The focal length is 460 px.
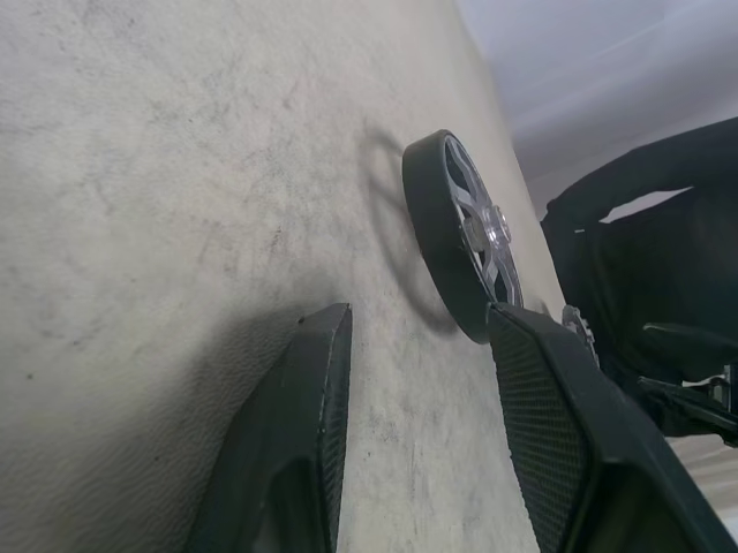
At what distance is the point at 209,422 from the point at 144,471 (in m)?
0.011

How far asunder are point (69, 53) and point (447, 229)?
11.1 cm

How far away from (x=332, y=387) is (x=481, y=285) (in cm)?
8.8

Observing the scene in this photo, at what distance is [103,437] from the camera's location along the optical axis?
0.195 ft

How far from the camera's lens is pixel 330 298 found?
0.103 m

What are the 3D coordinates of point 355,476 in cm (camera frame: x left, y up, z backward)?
(0.3, -4.3, -9.8)

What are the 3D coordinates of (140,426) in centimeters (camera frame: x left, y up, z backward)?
(3.2, -2.1, -6.3)

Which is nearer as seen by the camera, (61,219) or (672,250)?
(61,219)

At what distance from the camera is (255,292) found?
0.289ft

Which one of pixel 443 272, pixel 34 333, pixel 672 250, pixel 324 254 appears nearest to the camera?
pixel 34 333

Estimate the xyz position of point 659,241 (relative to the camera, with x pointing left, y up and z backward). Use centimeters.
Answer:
(-54.5, 6.8, -85.8)

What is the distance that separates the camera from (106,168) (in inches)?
2.77

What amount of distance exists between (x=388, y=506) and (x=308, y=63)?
0.127 m

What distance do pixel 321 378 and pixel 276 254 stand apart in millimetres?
34

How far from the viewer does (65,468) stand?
55 millimetres

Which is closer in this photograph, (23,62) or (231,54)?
(23,62)

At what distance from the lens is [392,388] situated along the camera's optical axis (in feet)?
0.408

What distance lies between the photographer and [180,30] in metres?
0.094

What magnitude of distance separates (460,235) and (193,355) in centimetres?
10.0

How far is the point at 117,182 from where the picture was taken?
2.81 inches

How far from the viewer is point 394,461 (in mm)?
114

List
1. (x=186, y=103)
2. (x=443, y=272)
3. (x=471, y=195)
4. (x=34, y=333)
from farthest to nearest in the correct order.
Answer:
(x=471, y=195) → (x=443, y=272) → (x=186, y=103) → (x=34, y=333)

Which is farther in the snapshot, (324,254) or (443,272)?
(443,272)
